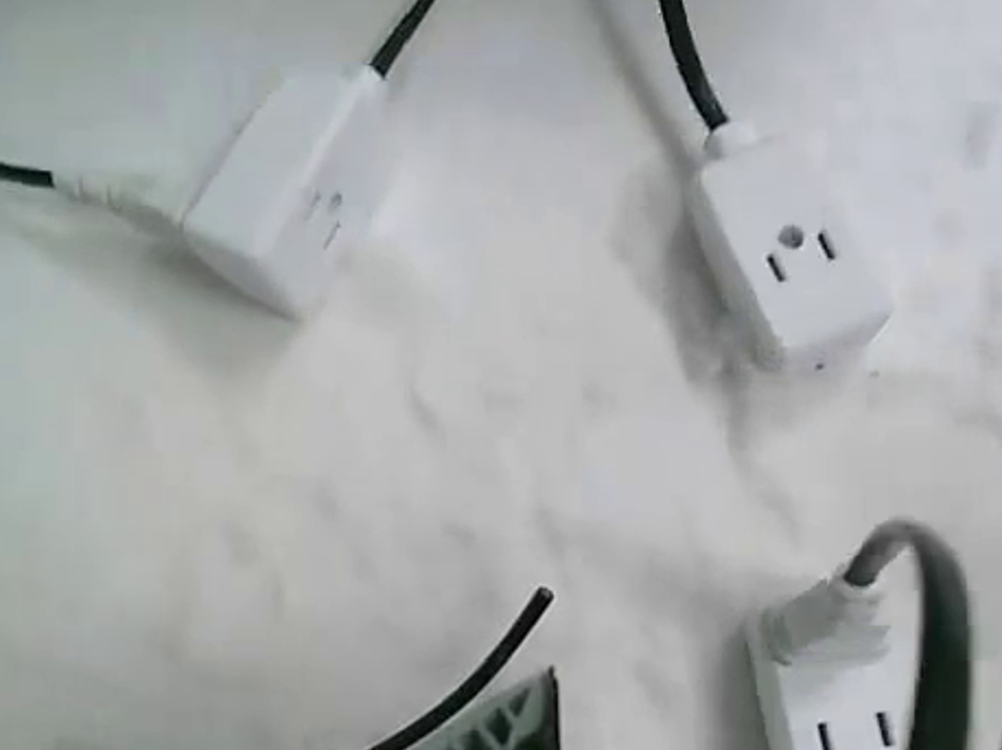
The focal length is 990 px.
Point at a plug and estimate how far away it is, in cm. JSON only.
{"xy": [795, 278], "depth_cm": 21.1}
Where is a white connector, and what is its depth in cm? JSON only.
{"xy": [832, 711], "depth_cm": 20.8}
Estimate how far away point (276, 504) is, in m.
0.22
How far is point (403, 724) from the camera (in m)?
0.22
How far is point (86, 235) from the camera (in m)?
0.22
